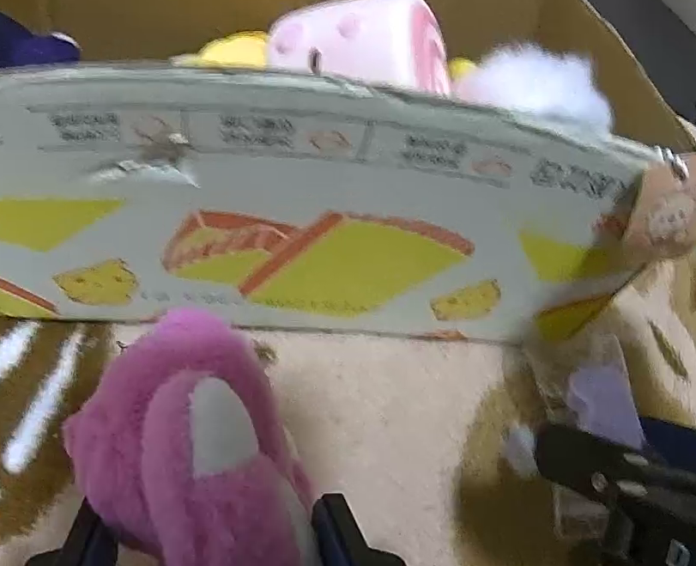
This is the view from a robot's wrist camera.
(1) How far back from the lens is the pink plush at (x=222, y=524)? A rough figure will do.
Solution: I'd say 0.08 m.
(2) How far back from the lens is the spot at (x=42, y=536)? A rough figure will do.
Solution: I'd say 0.14 m.
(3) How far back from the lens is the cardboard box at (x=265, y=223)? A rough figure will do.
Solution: I'd say 0.14 m.
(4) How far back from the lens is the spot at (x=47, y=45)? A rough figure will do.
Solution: I'd say 0.14 m.
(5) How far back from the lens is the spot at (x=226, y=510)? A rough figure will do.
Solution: I'd say 0.08 m.
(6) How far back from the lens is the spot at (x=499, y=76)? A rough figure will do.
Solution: I'd say 0.16 m.
